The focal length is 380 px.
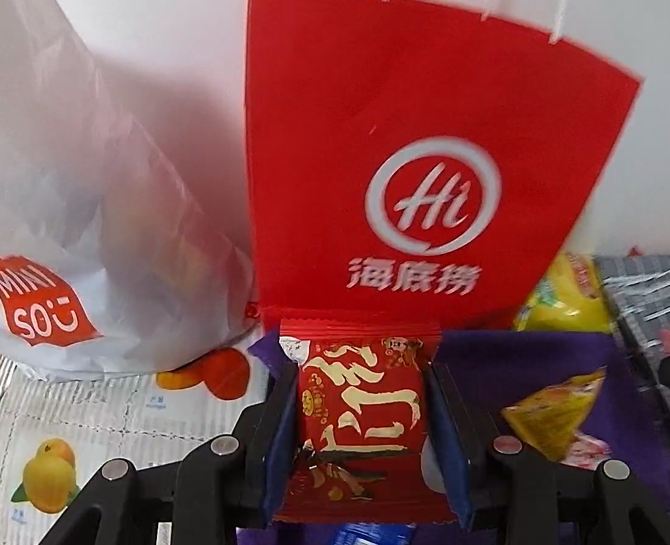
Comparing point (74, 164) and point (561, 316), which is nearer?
point (74, 164)

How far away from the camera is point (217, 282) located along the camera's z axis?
0.276m

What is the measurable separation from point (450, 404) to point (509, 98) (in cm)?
16.3

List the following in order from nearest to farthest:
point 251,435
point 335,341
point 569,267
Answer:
1. point 251,435
2. point 335,341
3. point 569,267

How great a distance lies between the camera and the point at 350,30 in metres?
0.148

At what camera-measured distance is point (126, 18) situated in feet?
0.667

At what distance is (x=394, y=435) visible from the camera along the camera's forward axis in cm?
8.8

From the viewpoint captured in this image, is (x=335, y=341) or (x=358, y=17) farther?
(x=358, y=17)

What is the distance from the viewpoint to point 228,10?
21.5cm

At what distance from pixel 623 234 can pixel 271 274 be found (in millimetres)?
456

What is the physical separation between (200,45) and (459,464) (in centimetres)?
29.5

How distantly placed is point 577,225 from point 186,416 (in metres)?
0.454

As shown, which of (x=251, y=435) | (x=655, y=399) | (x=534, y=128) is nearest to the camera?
(x=251, y=435)

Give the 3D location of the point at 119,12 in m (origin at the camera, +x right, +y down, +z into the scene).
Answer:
(-0.168, -0.196, 0.198)

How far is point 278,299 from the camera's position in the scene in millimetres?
276

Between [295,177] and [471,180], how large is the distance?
0.338ft

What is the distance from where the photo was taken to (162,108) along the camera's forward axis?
26.0 cm

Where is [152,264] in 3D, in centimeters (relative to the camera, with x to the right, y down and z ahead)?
(-11.2, -0.5, 21.2)

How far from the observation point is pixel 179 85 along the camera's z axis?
0.250 meters

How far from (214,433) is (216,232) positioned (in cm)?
15.3

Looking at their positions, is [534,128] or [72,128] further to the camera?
[534,128]

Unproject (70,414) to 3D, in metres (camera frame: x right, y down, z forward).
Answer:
(-0.221, 0.114, 0.237)

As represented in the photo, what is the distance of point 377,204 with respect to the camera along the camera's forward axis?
221 millimetres
